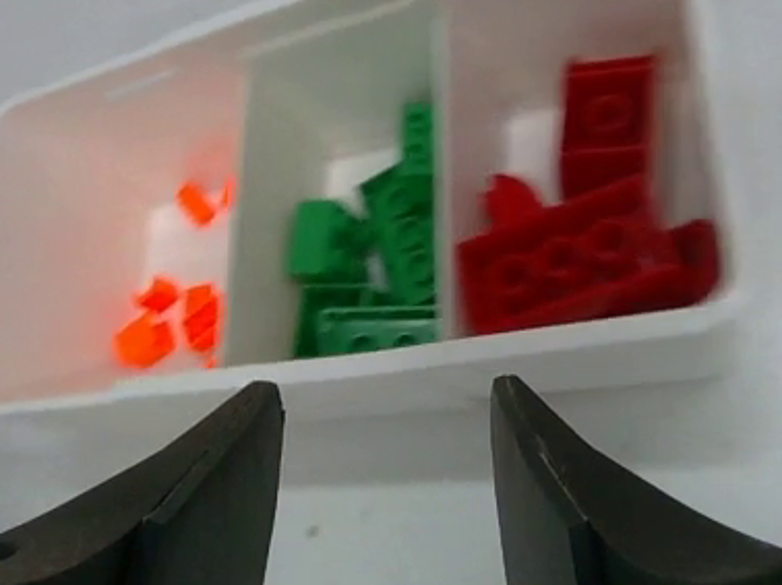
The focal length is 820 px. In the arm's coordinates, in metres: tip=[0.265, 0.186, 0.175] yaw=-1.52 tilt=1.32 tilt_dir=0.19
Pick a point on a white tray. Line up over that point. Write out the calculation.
White tray: at (282, 94)
Where the gripper would land: (618, 508)
Error right in the image: about -0.103 m
Error up in the image: about 0.165 m
Image right, in the arm's axes = (cos(yaw), sin(yaw)) = (cos(-1.52), sin(-1.52)) = (0.051, -0.999)
Image up, in the arm's axes = (-sin(yaw), cos(yaw)) = (0.999, 0.051)
Move = error right * image right + error up * image up = -0.103 * (0.051, -0.999) + 0.165 * (0.999, 0.051) = (0.160, 0.111) m
Goal = tip + move = (0.265, 0.186) + (0.160, 0.111) = (0.425, 0.297) m
Distance to move = sqrt(0.160^2 + 0.111^2) = 0.195 m
Lined up to begin with (within 0.02 m)? 0.195 >= 0.02, so no
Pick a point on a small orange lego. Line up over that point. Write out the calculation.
Small orange lego: at (145, 337)
Where the gripper would land: (618, 508)
Error right in the image: about -0.206 m
Error up in the image: about 0.091 m
Image right, in the arm's axes = (cos(yaw), sin(yaw)) = (cos(-1.52), sin(-1.52)) = (0.051, -0.999)
Image up, in the arm's axes = (-sin(yaw), cos(yaw)) = (0.999, 0.051)
Move = error right * image right + error up * image up = -0.206 * (0.051, -0.999) + 0.091 * (0.999, 0.051) = (0.080, 0.210) m
Goal = tip + move = (0.265, 0.186) + (0.080, 0.210) = (0.345, 0.396) m
Distance to move = sqrt(0.080^2 + 0.210^2) = 0.225 m
Lined up to begin with (within 0.02 m)? 0.225 >= 0.02, so no
